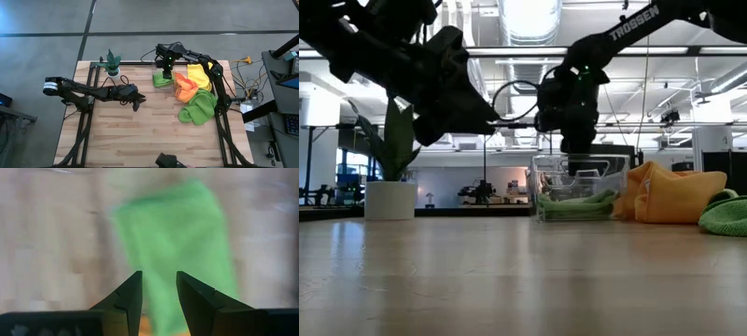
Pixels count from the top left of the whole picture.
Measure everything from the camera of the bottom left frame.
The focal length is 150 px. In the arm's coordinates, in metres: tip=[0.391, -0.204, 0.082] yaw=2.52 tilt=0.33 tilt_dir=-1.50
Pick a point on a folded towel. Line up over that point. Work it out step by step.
Folded towel: pixel (177, 233)
Going straight down, the gripper lands at: (169, 262)
Error right in the picture ≈ 0.008 m
Error up in the picture ≈ 0.032 m
Picture right, in the arm's axes = (cos(yaw), sin(yaw)) = (cos(2.52), sin(2.52)) = (-0.813, 0.582)
Picture up, in the arm's axes = (-sin(yaw), cos(yaw)) = (-0.582, -0.813)
Move = error right × picture right + error up × picture up = 0.008 × (-0.813, 0.582) + 0.032 × (-0.582, -0.813) = (-0.025, -0.021) m
Target = tip + move = (0.391, -0.204) + (-0.025, -0.021) = (0.366, -0.225) m
Distance to move = √((-0.025)² + (-0.021)²) = 0.033 m
Lined up to begin with (within 0.02 m)? 0.033 ≥ 0.02, so no
